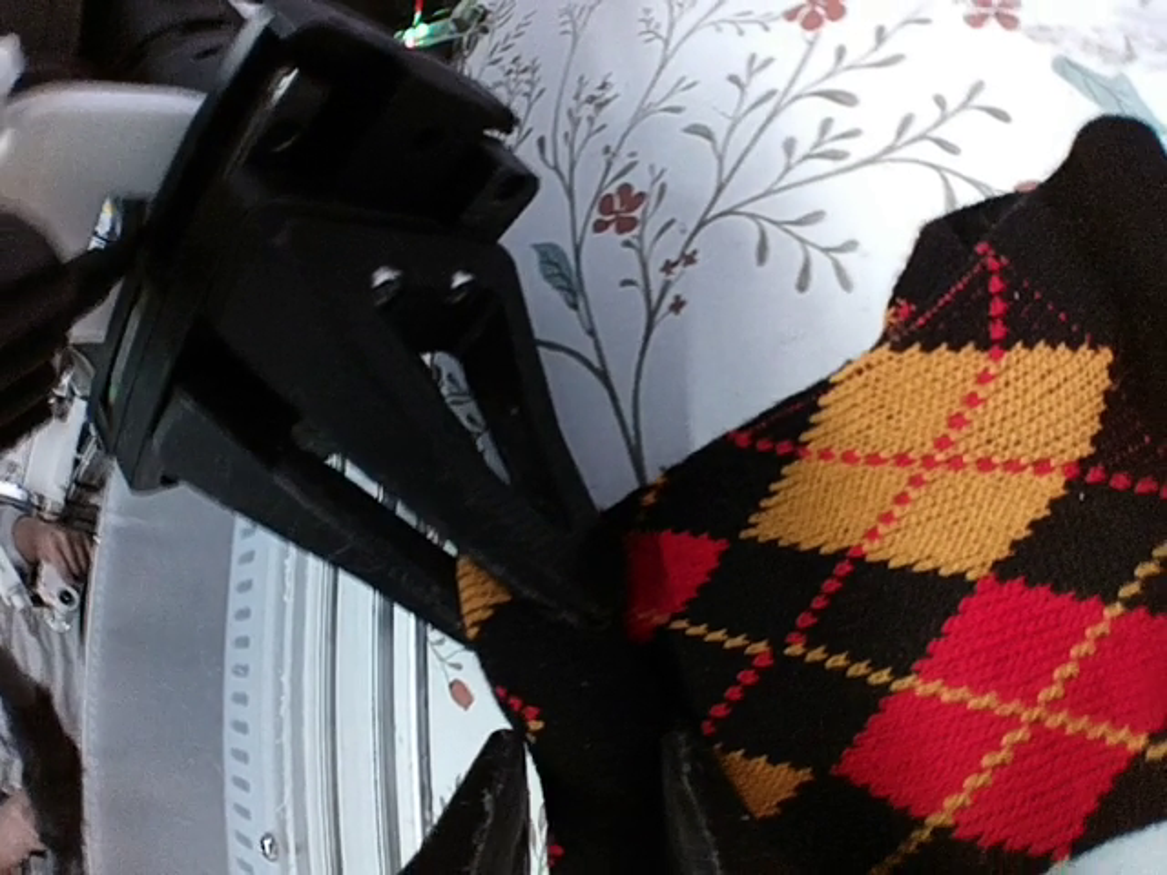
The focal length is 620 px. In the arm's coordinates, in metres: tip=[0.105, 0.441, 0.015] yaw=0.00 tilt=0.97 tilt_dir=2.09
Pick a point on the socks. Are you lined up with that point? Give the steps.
Socks: at (949, 509)
Spot straight below the gripper: (595, 751)
Error right in the picture ≈ 0.059 m
Error up in the picture ≈ 0.031 m
Picture right, in the arm's axes = (cos(yaw), sin(yaw)) = (cos(0.00), sin(0.00)) = (1.000, 0.000)
Picture up, in the arm's axes = (-sin(yaw), cos(yaw)) = (0.000, 1.000)
Move = error right * picture right + error up * picture up = 0.059 * (1.000, 0.000) + 0.031 * (0.000, 1.000) = (0.059, 0.031) m
New position = tip + move = (0.105, 0.441) + (0.059, 0.031) = (0.164, 0.472) m
Length of the move = sqrt(0.059^2 + 0.031^2) = 0.067 m
Lined up (within 0.02 m)? 0.067 >= 0.02, so no
